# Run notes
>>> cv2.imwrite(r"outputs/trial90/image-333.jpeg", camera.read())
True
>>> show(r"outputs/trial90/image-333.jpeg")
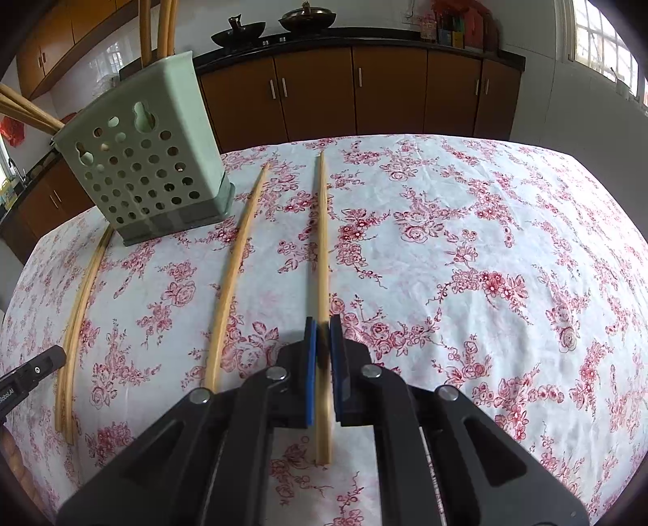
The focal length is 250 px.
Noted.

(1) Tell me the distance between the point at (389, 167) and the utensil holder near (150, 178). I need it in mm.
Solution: 215 millimetres
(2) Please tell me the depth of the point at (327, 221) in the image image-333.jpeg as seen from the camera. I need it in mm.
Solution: 183 millimetres
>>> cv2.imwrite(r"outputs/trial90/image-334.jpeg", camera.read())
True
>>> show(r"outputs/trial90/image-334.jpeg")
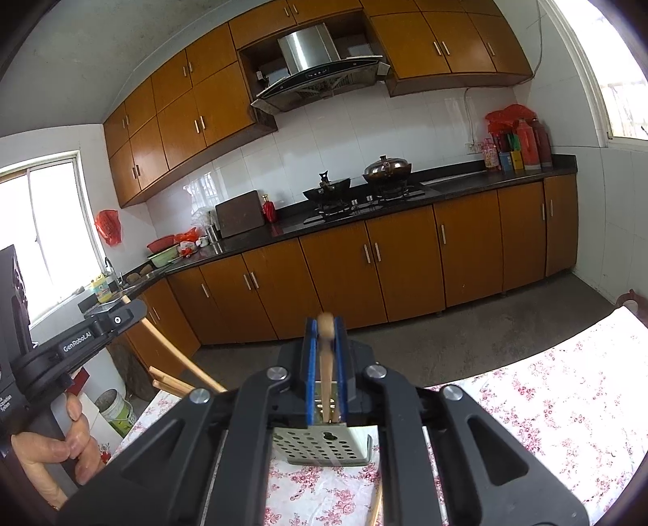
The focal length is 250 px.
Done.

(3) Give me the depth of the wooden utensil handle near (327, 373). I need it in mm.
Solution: 111 millimetres
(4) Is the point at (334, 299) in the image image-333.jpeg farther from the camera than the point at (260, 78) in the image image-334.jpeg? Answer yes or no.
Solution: No
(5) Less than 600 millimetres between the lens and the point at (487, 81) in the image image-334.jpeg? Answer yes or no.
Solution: No
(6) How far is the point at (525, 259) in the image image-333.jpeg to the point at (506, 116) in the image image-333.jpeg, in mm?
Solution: 1725 millimetres
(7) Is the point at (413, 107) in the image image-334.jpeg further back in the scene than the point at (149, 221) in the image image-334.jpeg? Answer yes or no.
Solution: No
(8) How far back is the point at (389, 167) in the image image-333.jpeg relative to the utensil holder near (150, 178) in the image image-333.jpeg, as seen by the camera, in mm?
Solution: 77 millimetres
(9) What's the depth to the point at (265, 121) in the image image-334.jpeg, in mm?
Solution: 1466 millimetres
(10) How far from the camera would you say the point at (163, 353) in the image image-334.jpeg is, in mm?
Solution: 1427 millimetres
